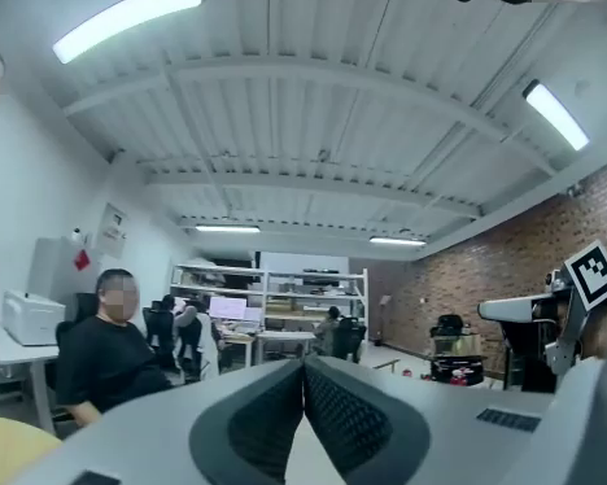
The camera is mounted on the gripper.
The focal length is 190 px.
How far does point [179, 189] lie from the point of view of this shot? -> About 4.259 m from the camera.
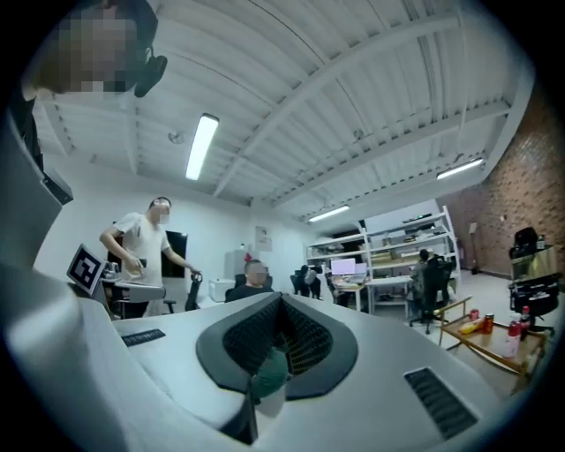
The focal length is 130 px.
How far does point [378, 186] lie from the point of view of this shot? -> About 4.111 m from the camera.
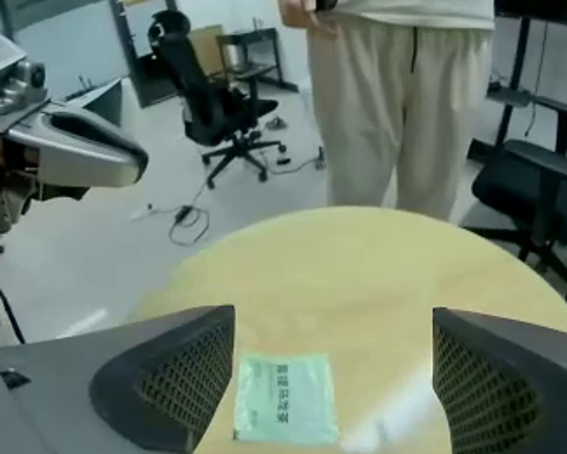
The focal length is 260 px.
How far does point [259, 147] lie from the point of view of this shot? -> About 2.157 m from the camera.
